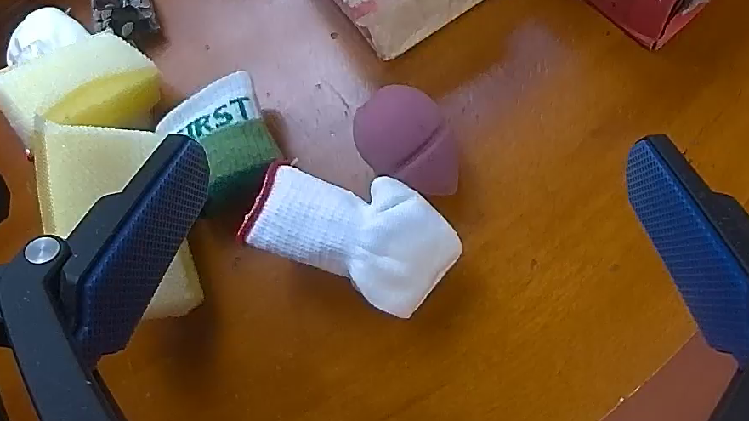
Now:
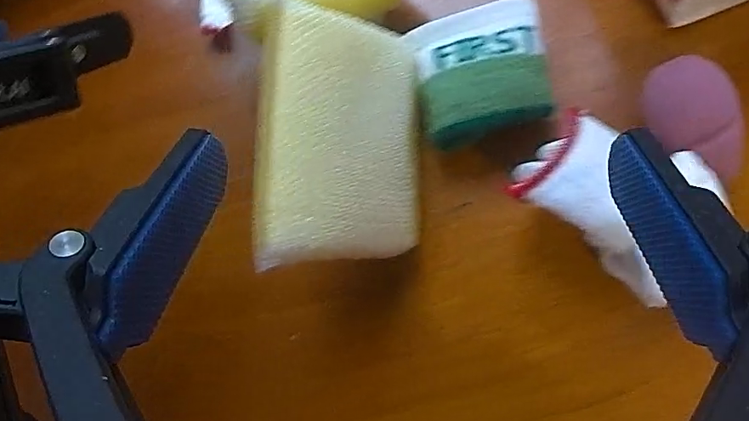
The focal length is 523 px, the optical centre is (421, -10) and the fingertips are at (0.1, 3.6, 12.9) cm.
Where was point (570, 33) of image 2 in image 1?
[301, 89]
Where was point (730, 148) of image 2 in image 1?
[438, 162]
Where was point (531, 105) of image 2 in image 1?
[251, 165]
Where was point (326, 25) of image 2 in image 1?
[78, 137]
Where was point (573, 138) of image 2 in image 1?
[269, 187]
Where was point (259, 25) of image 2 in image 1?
[33, 149]
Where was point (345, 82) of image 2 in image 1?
[98, 180]
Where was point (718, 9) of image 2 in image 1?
[430, 31]
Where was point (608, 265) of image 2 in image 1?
[357, 289]
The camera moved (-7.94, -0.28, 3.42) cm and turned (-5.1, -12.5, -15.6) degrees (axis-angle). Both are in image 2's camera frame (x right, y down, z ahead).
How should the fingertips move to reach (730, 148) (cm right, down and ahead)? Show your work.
Same point in image 1: (438, 162)
Lens distortion: too large to triangulate
Depth ≈ 15.8 cm
Right of the camera ≈ 11.1 cm
Down from the camera ≈ 5.7 cm
From the fingertips = (right, down, depth) - fingertips = (11.1, 5.7, 15.8) - (0.1, 3.6, 12.9) = (11.0, 2.1, 2.9) cm
Between the fingers? no
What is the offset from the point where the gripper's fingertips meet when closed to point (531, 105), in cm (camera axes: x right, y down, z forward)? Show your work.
Same point in image 1: (251, 165)
Lens distortion: too large to triangulate
Depth ≈ 18.3 cm
Right of the camera ≈ 4.0 cm
Down from the camera ≈ 4.1 cm
From the fingertips = (right, down, depth) - fingertips = (4.0, 4.1, 18.3) - (0.1, 3.6, 12.9) = (3.9, 0.5, 5.4) cm
Between the fingers? no
